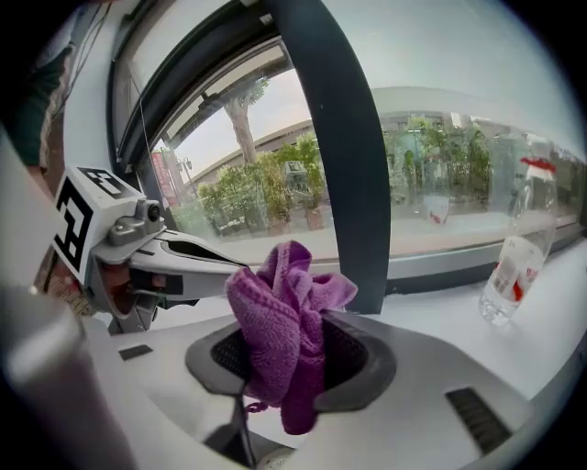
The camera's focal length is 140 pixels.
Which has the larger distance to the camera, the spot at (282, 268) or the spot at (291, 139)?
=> the spot at (291, 139)
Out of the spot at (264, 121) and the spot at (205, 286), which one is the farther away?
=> the spot at (264, 121)
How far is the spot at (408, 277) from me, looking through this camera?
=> around 9.2 inches
